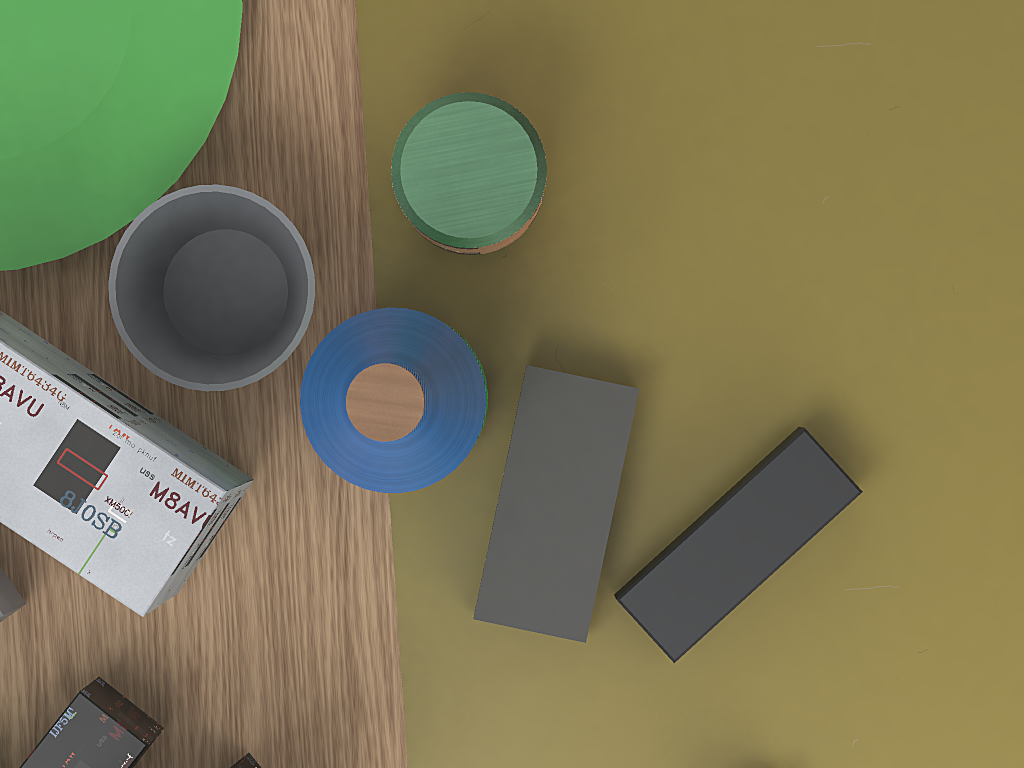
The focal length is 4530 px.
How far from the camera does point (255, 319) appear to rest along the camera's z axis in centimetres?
203.2

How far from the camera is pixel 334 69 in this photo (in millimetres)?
2035

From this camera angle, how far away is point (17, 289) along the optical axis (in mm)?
2036

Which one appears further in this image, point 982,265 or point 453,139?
point 982,265

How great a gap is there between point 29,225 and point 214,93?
10.2cm

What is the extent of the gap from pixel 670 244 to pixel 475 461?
13.1cm

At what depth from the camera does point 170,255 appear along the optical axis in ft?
6.641

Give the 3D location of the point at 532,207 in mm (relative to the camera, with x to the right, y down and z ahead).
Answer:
(9, -75, 1916)

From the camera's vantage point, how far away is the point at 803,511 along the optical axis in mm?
1993

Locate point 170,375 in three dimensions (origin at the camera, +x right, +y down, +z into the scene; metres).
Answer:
(-0.146, -0.004, 1.938)

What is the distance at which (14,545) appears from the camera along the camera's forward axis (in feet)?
6.680

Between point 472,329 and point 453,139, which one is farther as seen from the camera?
point 472,329

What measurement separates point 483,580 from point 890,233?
0.795 feet

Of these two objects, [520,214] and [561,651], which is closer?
[520,214]

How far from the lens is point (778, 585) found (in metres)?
2.037

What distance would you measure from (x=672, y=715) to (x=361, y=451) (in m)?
0.285

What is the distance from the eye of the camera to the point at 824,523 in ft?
6.540
